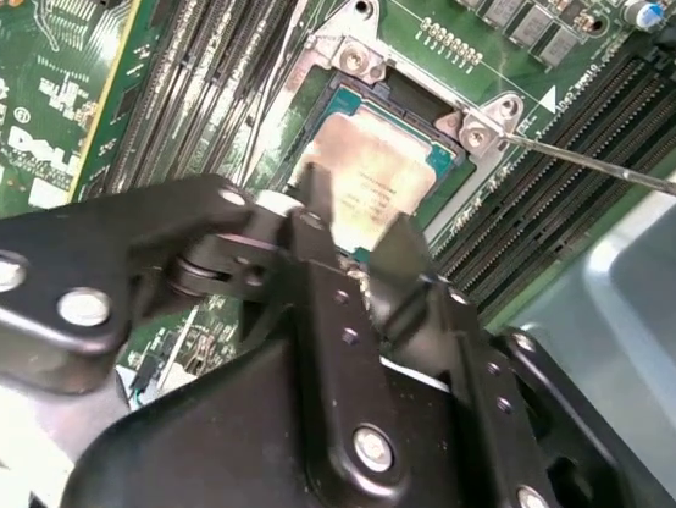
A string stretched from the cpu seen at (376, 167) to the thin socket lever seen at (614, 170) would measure three inches.
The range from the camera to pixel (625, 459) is four inches.
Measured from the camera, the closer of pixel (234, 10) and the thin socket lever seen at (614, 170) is the thin socket lever seen at (614, 170).
